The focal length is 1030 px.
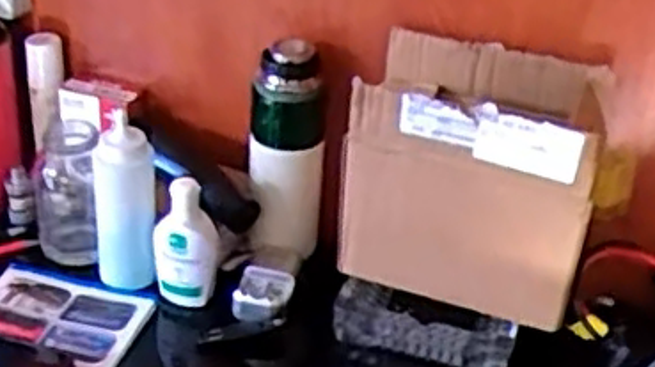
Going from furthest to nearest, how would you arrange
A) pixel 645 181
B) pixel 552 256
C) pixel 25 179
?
pixel 25 179
pixel 645 181
pixel 552 256

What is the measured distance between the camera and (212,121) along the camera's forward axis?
102.1 cm

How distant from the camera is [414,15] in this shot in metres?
0.914

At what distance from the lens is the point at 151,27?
3.600ft

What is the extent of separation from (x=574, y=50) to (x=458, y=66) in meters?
0.093

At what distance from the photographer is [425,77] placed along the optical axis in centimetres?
87.6

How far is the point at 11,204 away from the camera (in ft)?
3.352

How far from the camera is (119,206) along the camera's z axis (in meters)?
0.967

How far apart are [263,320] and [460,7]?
31.7 centimetres

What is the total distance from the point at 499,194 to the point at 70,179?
426 mm

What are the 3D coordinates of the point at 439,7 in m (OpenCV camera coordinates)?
(0.097, -0.152, 0.894)

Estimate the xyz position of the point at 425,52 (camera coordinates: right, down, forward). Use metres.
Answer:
(0.081, -0.110, 0.864)

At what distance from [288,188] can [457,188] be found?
0.200m

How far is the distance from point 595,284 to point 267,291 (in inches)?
11.20

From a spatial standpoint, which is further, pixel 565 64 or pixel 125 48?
pixel 125 48

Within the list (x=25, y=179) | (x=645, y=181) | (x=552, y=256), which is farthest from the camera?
(x=25, y=179)

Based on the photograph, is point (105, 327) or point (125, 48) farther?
point (125, 48)

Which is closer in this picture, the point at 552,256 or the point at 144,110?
the point at 552,256

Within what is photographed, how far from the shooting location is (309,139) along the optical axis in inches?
36.02

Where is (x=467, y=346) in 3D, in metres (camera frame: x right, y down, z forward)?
(0.113, 0.132, 0.830)

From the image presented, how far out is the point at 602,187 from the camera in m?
0.878

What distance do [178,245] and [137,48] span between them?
1.032 ft

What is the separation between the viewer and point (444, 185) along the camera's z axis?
31.50 inches
